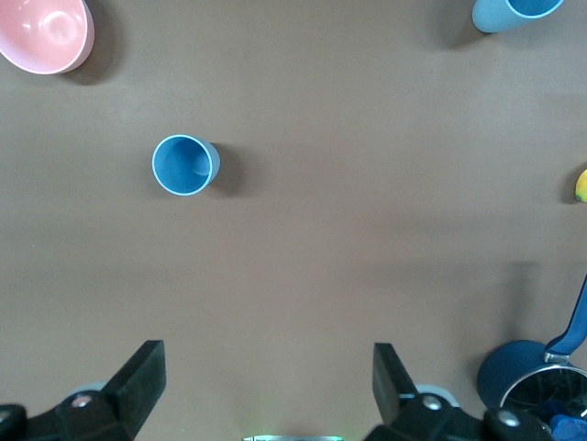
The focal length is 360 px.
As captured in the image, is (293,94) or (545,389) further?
(545,389)

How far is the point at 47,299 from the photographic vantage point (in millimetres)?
626

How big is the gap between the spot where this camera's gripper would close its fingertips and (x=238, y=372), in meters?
0.551

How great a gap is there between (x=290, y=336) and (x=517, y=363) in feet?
1.268

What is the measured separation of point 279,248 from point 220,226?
104 mm

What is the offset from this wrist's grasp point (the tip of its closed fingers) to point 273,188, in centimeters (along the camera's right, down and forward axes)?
(-2.5, -11.3, 41.1)

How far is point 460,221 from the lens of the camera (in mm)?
586

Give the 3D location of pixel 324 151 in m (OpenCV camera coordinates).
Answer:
(0.045, -0.111, 0.560)

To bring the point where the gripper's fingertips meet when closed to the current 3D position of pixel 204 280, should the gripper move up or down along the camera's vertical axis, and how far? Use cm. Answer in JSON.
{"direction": "down", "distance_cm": 4.2}

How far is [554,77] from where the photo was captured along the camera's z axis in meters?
0.531

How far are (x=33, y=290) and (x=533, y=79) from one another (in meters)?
0.895

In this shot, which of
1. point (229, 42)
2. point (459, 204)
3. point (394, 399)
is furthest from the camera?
point (459, 204)

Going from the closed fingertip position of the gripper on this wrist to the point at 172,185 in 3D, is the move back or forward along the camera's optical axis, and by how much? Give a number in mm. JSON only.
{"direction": "forward", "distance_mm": 321}

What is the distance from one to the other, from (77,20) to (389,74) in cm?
46.1

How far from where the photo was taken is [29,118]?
55.1cm

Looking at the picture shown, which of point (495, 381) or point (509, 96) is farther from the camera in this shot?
point (495, 381)

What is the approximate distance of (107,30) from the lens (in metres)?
0.520

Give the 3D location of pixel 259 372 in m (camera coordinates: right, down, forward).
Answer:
(-0.068, 0.280, 0.659)

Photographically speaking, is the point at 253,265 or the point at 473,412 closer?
the point at 253,265

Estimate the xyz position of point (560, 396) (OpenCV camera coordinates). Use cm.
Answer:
(44.7, 29.4, 59.4)

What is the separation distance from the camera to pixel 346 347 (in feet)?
2.115

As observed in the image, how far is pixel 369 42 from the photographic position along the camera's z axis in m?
0.521

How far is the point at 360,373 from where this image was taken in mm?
658

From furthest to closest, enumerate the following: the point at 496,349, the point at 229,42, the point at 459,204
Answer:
the point at 496,349, the point at 459,204, the point at 229,42

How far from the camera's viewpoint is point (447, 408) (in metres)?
0.102

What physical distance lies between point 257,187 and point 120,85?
25.9cm

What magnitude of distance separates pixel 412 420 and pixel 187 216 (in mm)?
538
